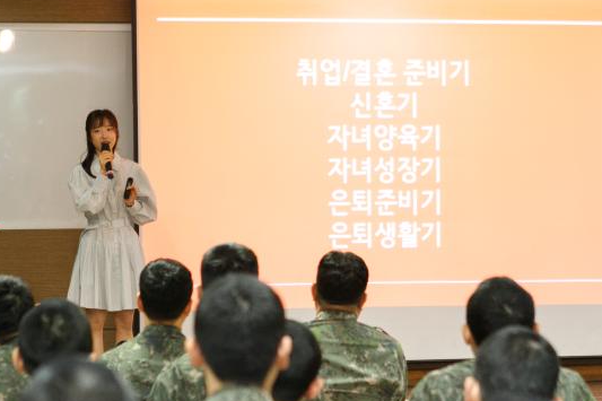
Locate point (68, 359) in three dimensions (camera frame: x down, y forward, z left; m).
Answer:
(0.20, 2.35, 0.30)

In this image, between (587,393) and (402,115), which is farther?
(402,115)

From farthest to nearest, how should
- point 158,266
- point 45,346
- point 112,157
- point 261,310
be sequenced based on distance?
point 112,157 > point 158,266 > point 45,346 > point 261,310

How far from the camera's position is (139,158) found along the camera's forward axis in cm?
1069

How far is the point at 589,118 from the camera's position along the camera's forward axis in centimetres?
1145

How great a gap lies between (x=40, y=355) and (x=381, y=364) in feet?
6.28

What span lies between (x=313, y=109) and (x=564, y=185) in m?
1.68

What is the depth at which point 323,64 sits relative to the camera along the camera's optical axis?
11.1 metres

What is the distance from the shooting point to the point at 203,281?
5.84m

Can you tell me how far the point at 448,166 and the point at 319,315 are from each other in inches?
203

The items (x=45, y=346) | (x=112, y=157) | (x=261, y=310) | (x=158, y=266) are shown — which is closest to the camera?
(x=261, y=310)

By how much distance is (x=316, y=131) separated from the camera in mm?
11032

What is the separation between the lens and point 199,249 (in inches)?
428

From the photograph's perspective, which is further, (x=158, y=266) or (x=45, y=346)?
(x=158, y=266)

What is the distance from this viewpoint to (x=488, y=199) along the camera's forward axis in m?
11.3

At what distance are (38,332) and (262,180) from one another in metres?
6.76

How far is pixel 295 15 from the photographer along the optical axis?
11007 millimetres

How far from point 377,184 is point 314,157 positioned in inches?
16.2

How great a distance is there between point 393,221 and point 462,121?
0.77 meters

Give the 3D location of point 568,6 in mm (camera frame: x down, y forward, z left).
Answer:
(-1202, 11391, -1656)

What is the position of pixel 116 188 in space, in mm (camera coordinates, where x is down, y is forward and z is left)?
(-68, 10127, 1012)

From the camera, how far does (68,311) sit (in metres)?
4.37
